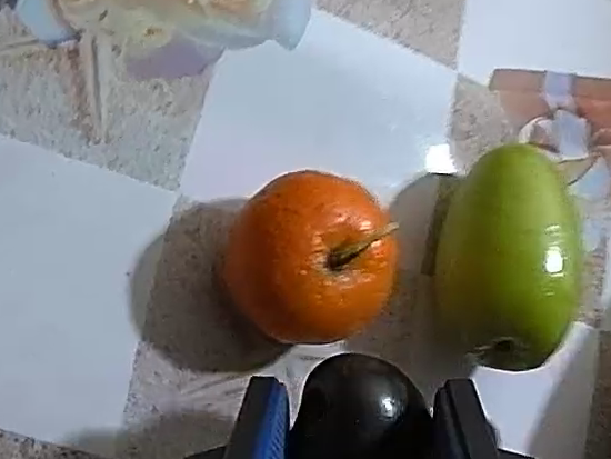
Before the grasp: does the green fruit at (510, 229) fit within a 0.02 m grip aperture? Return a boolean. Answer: False
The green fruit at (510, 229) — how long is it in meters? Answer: 0.055
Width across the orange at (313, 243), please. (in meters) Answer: 0.035
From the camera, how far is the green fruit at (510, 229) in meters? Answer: 0.154
